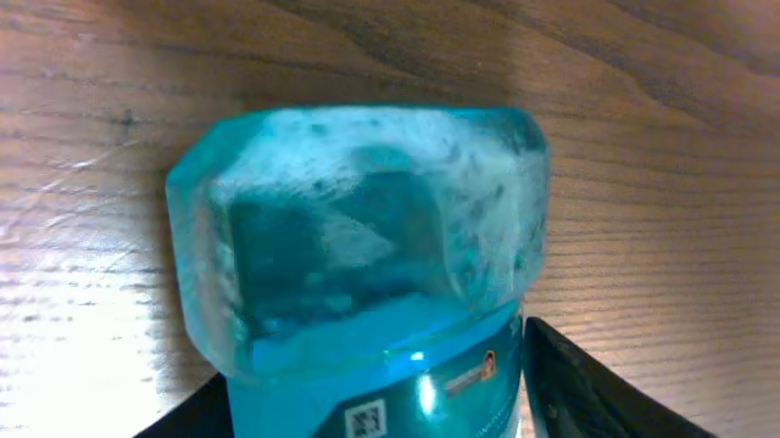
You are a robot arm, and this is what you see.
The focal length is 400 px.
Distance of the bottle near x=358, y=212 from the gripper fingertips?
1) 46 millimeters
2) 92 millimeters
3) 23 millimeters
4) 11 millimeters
1
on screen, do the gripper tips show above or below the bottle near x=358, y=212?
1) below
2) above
1
